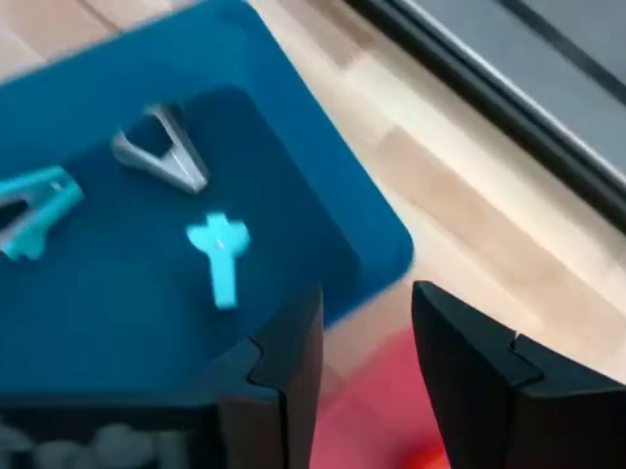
- How far does the spot at pixel column 433, row 81 lie from the point of view of this shot? In centimeters, please. Number only.
= 31
- Can you tell if the spot at pixel column 35, row 368 is closer to the camera than the spot at pixel column 290, row 338? Write 1 for yes and 0 for no.
= 0
- Which object has the greater depth, the spot at pixel column 433, row 112 or the spot at pixel column 301, row 384?
= spot at pixel column 433, row 112
- Does the spot at pixel column 72, row 147 sit beyond the 34 centimetres mark from the camera? Write 1 for yes and 0 for no.
= 0
- Estimate the true distance between the spot at pixel column 301, row 384 and the spot at pixel column 35, row 368. In centimeters, please. Number only.
= 23
- what depth is the spot at pixel column 447, row 257 at
In centimeters, please. Number only.
= 28
- I'm wondering how far the spot at pixel column 433, row 81 is from the spot at pixel column 72, row 147. In centimeters, please. Number only.
= 25
- Q: distance between the spot at pixel column 447, row 257 and the spot at pixel column 290, row 338? In centimeters, please. Number only.
= 23
